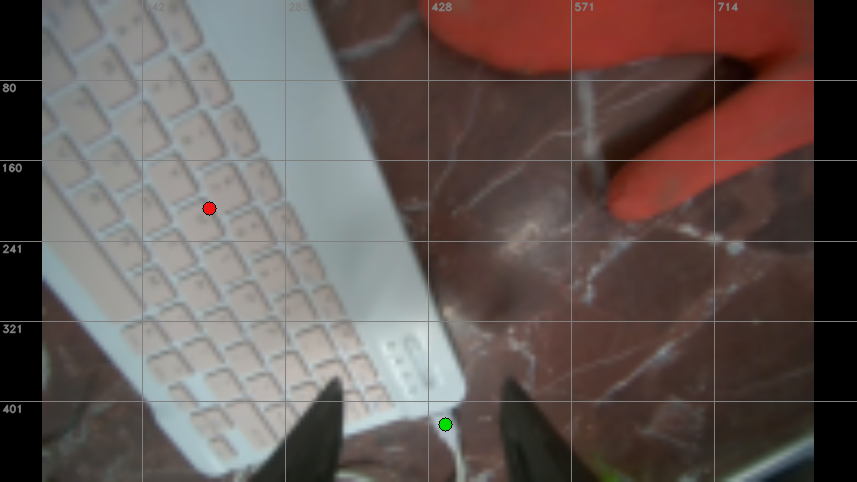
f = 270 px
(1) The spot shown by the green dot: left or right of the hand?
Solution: right
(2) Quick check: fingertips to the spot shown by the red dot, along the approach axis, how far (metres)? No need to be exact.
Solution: 0.03
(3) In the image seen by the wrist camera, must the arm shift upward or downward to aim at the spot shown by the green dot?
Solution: down
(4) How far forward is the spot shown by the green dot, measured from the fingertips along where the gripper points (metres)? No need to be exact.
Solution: 0.02
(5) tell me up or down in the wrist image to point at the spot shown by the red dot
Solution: up
